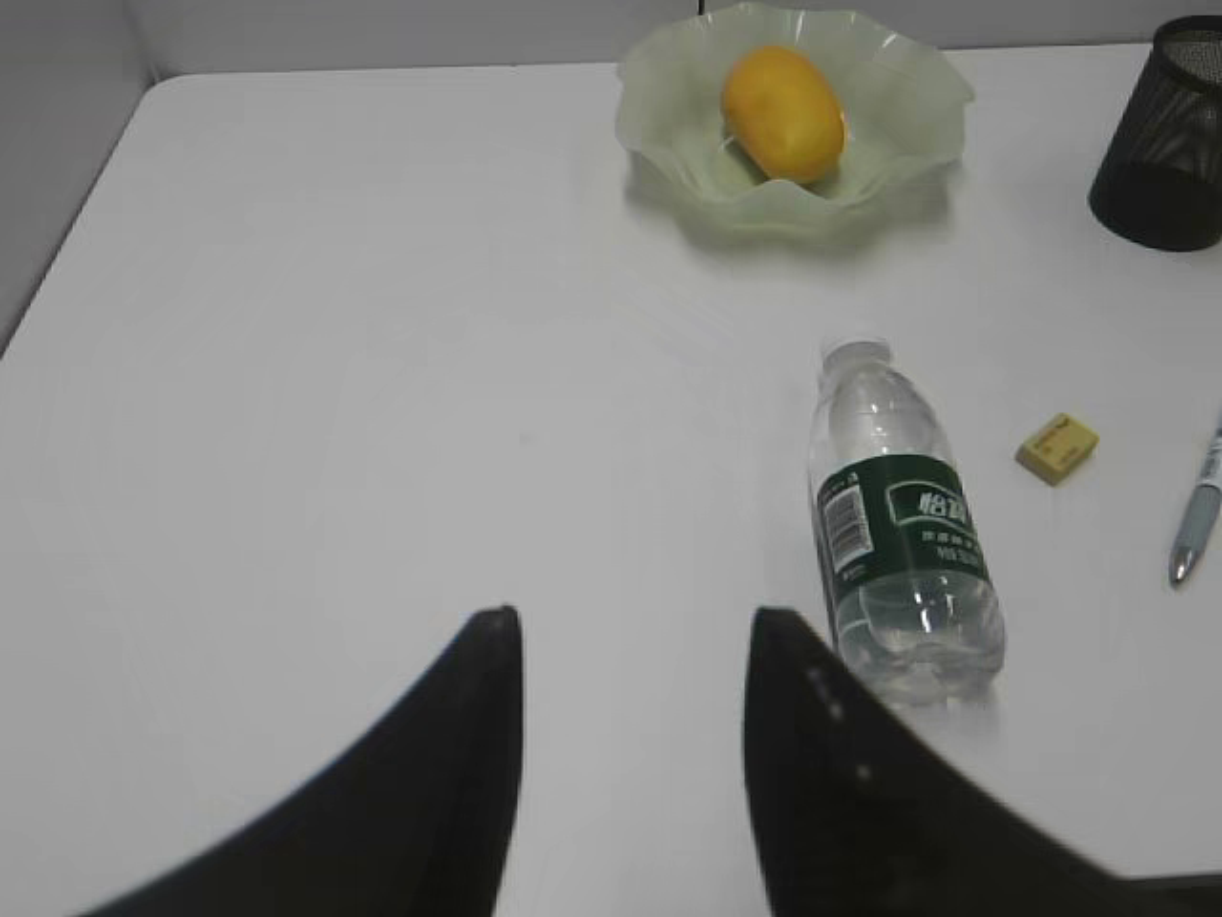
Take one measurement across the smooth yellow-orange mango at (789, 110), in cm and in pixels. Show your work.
Physical span ~ 6.2 cm
Edge pixels: (745, 147), (826, 80)
Span in the image = sqrt((826 - 745)**2 + (147 - 80)**2) = 105 px
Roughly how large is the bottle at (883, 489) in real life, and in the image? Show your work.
Physical span ~ 16.4 cm
Edge pixels: (846, 340), (936, 699)
Span in the image = sqrt((936 - 846)**2 + (699 - 340)**2) = 370 px
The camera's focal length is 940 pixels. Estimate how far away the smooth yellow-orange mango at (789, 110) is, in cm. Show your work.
Depth = focal length * physical span / span in the image = 940 * 6.2 / 105 = 55.5 cm
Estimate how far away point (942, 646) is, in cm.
34.0
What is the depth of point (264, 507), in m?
0.433
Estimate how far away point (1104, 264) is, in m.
0.538
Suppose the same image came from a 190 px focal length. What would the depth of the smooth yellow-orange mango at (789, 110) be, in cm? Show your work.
Depth = focal length * physical span / span in the image = 190 * 6.2 / 105 = 11.2 cm
